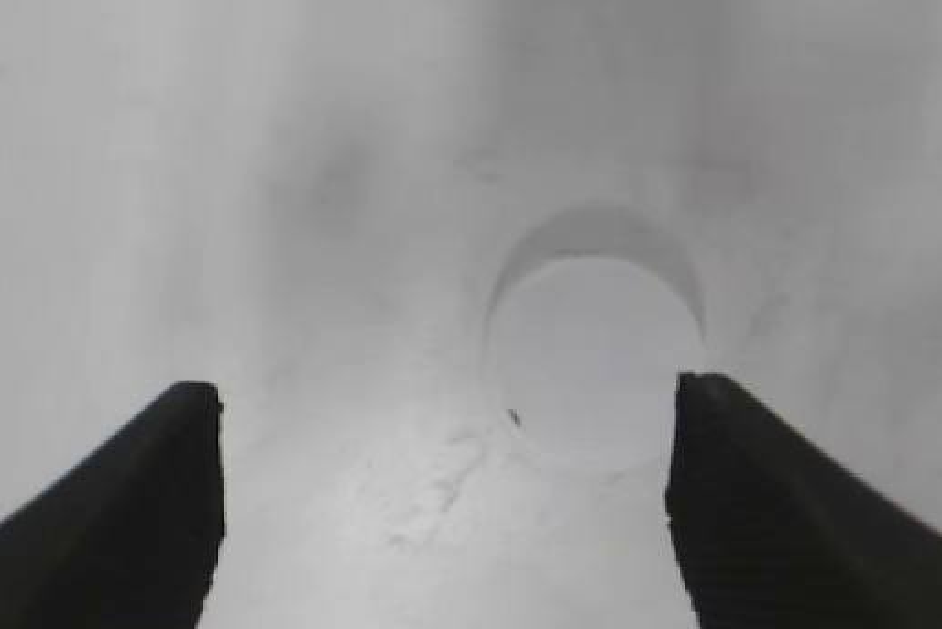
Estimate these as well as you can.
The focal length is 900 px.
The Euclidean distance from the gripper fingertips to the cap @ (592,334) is 0.041 m.
